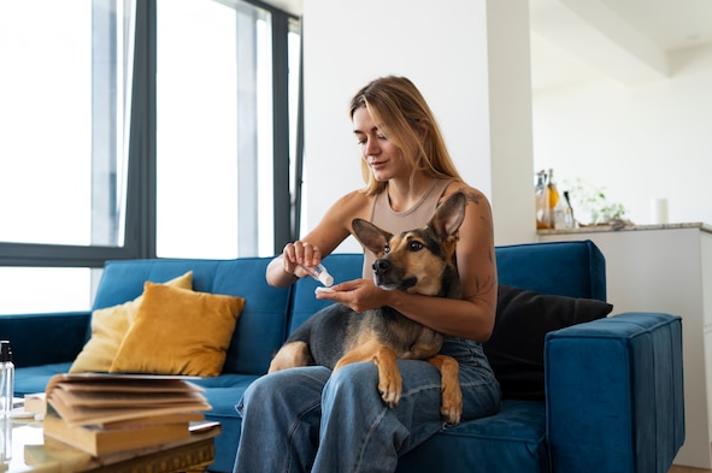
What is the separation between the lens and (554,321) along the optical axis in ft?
6.31

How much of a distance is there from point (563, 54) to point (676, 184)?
56.7 inches

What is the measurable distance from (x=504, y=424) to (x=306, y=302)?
3.50ft

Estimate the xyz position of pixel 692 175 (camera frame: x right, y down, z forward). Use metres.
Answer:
(2.73, -0.50, 5.77)

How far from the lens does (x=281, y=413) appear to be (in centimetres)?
147

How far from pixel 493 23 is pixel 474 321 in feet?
5.96

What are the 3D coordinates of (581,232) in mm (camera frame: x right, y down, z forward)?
(980, -16, 3090)

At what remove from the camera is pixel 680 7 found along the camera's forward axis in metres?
4.87

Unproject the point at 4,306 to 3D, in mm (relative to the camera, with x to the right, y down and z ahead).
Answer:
(-1740, 346, 3500)

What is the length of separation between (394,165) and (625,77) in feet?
15.9

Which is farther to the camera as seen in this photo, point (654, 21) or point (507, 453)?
point (654, 21)

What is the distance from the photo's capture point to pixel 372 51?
10.7ft

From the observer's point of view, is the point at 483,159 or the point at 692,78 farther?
the point at 692,78

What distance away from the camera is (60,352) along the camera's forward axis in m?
2.92

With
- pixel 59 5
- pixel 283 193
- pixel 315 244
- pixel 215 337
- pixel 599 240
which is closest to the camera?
pixel 315 244

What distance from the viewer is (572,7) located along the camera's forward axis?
4.18 meters

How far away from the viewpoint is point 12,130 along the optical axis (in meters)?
3.51

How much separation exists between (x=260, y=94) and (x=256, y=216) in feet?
2.77

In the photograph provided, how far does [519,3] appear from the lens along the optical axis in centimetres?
324

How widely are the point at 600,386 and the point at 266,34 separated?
404 centimetres

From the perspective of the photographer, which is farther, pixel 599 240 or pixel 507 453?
pixel 599 240

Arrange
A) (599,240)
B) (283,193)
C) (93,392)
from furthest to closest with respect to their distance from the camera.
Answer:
(283,193) > (599,240) > (93,392)

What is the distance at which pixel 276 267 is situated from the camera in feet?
5.96
